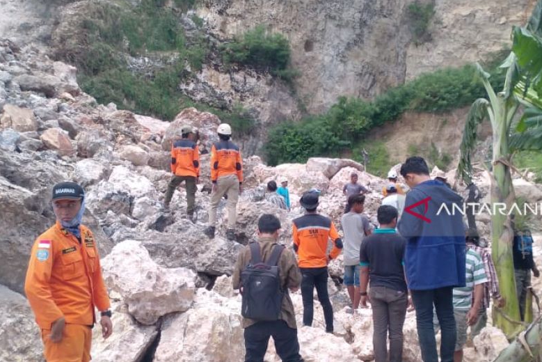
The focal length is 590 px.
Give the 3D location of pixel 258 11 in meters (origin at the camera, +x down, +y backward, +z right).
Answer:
(-6.26, -21.62, -0.46)

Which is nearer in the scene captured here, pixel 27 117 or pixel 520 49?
pixel 520 49

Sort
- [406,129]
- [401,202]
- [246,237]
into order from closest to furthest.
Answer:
[401,202], [246,237], [406,129]

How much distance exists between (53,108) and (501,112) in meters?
8.91

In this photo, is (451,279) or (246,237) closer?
(451,279)

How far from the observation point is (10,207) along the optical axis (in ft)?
14.6

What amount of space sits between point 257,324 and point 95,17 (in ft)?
56.3

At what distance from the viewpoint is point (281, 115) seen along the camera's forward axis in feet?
68.7

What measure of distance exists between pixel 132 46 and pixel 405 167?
17081 millimetres

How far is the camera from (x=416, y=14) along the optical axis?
22622 millimetres

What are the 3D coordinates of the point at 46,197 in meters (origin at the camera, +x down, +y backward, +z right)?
(0.13, -4.75, -1.82)

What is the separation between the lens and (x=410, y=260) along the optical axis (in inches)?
145

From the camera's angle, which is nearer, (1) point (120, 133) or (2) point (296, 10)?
(1) point (120, 133)

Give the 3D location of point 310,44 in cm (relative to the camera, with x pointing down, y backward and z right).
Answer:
(-512, -2193, 148)

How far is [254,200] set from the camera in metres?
9.50

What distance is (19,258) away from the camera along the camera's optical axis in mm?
4437

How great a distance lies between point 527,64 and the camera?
3.95m

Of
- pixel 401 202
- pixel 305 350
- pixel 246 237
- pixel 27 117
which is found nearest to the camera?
pixel 305 350

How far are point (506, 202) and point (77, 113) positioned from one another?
929 centimetres

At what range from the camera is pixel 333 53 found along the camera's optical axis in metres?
21.9

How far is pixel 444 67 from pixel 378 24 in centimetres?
298

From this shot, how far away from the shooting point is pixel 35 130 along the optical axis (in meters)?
9.99

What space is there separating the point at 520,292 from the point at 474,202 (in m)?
1.98
